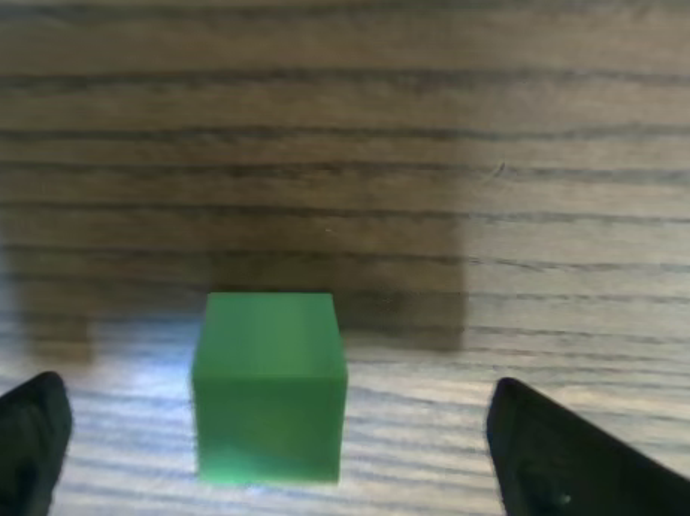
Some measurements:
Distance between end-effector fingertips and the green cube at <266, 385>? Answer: Roughly 20 millimetres.
